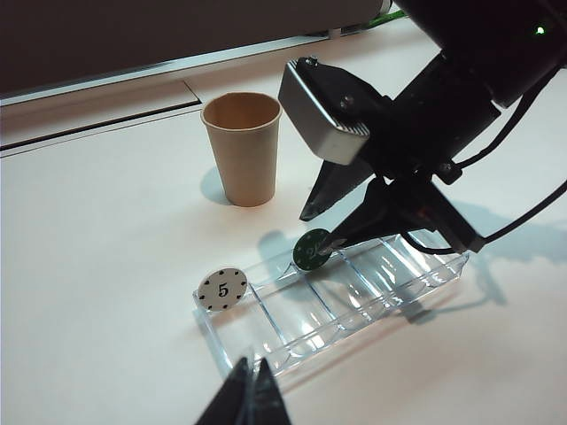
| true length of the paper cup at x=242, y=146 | 11 cm. |
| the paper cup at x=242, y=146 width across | 6 cm. |
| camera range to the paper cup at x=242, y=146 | 35 cm. |
